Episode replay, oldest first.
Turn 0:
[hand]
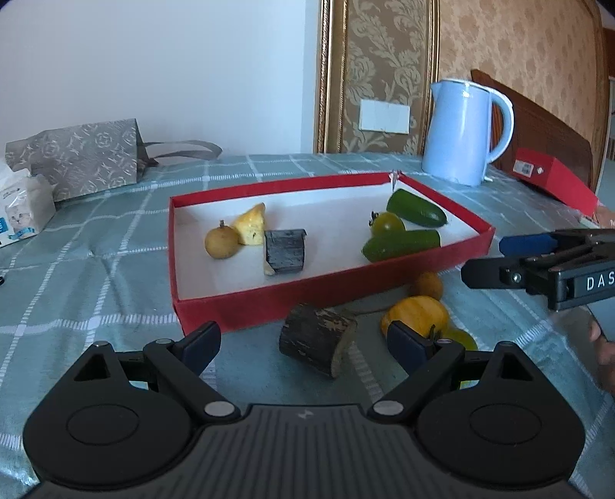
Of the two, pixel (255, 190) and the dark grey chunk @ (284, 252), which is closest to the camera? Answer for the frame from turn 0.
the dark grey chunk @ (284, 252)
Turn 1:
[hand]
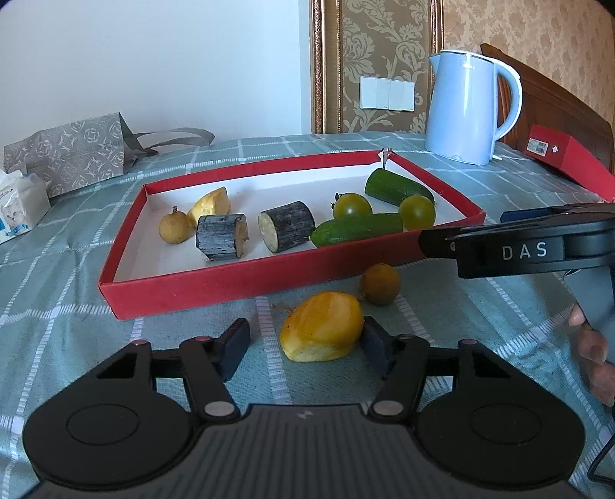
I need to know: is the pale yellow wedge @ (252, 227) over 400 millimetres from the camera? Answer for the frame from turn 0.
nope
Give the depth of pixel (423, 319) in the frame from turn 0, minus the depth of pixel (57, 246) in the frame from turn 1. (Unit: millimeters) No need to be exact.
-86 millimetres
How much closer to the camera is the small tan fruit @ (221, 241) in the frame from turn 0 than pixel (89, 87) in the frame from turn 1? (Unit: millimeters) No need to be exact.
274 millimetres
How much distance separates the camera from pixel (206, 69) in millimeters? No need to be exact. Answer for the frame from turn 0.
608 millimetres
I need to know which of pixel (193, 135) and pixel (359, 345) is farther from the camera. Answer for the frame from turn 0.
pixel (193, 135)
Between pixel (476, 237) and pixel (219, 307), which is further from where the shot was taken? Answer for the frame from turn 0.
pixel (476, 237)
